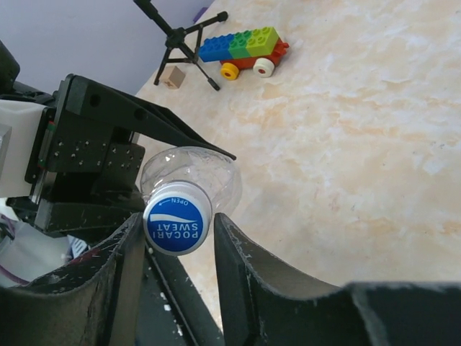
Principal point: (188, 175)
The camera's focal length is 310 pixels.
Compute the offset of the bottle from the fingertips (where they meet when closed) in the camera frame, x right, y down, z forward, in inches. (-0.1, -0.6, -0.2)
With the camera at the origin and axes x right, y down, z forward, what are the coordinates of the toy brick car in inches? (3.5, -6.8, 16.8)
